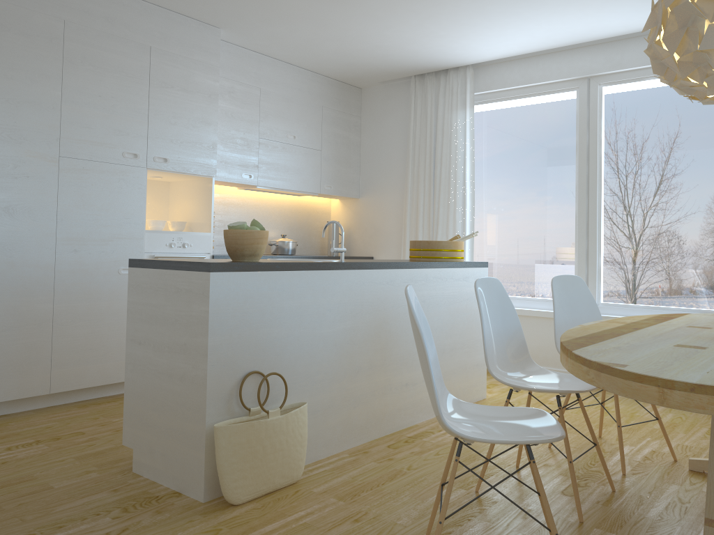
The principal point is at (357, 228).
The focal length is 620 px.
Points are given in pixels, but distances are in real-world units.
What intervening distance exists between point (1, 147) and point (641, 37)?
14.7ft

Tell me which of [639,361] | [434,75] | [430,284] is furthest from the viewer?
[434,75]

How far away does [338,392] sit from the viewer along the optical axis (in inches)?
121

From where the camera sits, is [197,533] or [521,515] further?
[521,515]

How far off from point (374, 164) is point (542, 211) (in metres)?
1.83

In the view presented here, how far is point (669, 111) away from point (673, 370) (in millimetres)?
3708

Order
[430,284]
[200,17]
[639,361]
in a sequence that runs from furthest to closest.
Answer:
[200,17] > [430,284] > [639,361]

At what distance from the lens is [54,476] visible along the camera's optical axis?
8.78 feet

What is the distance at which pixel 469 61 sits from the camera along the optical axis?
215 inches

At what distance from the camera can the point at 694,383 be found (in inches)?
55.1

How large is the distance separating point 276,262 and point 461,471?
129 centimetres

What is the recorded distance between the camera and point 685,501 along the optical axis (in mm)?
2551

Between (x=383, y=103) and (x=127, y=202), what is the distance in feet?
9.80

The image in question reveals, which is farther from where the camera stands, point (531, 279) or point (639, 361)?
point (531, 279)

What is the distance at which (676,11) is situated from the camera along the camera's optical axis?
223 centimetres

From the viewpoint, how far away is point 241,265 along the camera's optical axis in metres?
2.59

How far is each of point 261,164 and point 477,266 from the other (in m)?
2.17

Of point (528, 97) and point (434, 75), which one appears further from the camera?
point (434, 75)

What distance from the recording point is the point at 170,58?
4.42m

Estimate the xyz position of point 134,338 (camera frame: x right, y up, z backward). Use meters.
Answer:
(-1.01, -0.50, -2.79)

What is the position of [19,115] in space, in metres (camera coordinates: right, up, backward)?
(-1.98, 0.66, -3.62)

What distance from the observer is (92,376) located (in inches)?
156

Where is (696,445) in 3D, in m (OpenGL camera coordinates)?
(1.83, -1.17, -3.32)
